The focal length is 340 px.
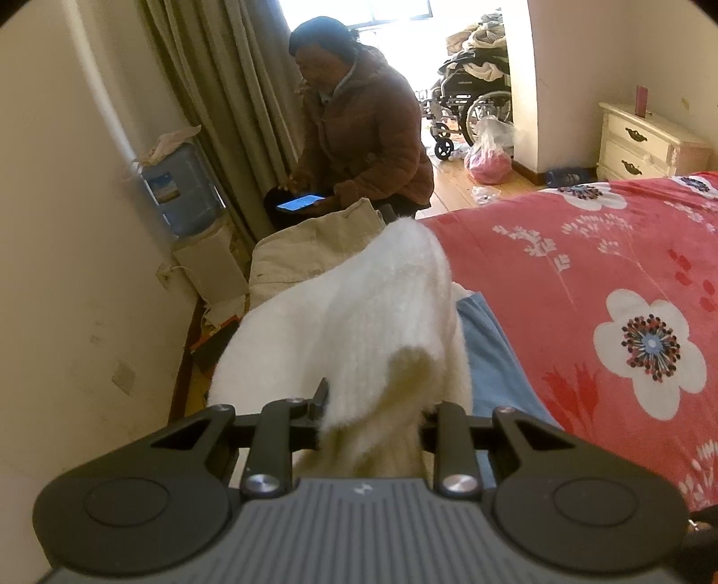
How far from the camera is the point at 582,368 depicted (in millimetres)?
405

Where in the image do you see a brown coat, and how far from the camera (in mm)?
[363,134], 873 mm

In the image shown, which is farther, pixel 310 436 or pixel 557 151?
pixel 557 151

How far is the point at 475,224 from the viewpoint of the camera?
688 millimetres

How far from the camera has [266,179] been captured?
1341mm

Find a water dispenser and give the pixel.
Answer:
(184, 192)

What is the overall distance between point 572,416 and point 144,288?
131.8 centimetres

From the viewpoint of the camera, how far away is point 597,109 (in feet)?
3.746

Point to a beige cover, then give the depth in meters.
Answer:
(305, 251), 0.507 meters

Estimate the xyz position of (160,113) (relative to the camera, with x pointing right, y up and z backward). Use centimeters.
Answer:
(-87.3, 82.8, -107.1)

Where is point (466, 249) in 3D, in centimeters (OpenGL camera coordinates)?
(20.9, 11.2, -63.9)

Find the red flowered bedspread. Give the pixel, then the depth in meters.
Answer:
[583, 269], 0.529 meters

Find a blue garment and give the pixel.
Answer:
(493, 359)

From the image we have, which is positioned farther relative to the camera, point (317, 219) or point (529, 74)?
point (529, 74)

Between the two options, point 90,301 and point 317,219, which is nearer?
point 317,219

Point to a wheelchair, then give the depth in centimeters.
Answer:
[475,90], 157.6 centimeters

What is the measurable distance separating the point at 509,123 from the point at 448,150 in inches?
20.23

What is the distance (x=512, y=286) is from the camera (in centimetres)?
54.5

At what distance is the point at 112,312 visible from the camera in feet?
2.853

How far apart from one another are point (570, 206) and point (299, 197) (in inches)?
33.24

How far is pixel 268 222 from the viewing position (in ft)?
4.920

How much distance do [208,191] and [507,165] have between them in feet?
4.912

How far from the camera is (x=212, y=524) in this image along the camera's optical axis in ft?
0.139
